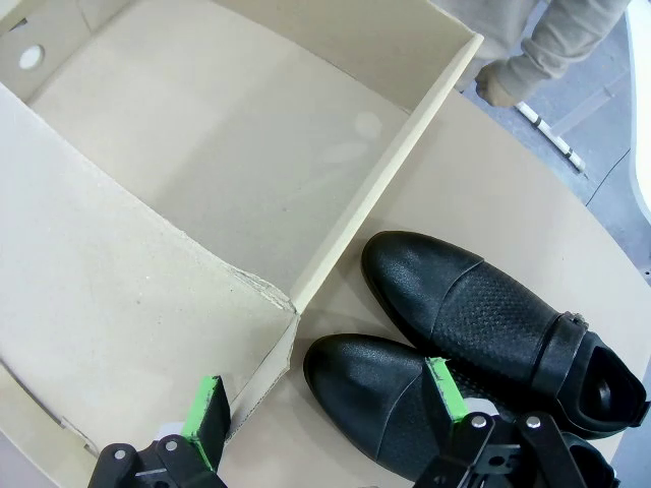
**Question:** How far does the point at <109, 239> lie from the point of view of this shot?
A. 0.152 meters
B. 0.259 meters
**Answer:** A.

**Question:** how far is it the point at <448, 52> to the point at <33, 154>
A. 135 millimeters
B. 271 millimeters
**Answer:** B.

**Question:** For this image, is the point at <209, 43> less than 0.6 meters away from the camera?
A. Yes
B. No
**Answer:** A.

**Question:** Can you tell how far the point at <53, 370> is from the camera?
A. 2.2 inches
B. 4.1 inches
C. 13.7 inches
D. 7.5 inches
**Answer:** D.

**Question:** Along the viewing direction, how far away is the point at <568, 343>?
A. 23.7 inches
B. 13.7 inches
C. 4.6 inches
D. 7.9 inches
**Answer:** D.

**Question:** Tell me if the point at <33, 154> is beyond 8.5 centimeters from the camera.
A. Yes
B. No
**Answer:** A.

